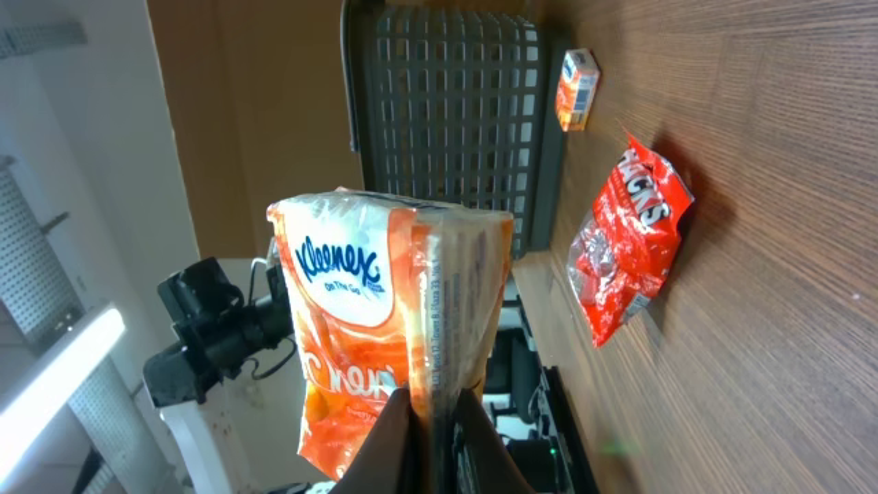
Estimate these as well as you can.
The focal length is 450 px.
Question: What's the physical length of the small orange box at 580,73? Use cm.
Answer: 8.6 cm.

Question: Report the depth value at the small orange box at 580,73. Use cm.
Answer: 45.8 cm.

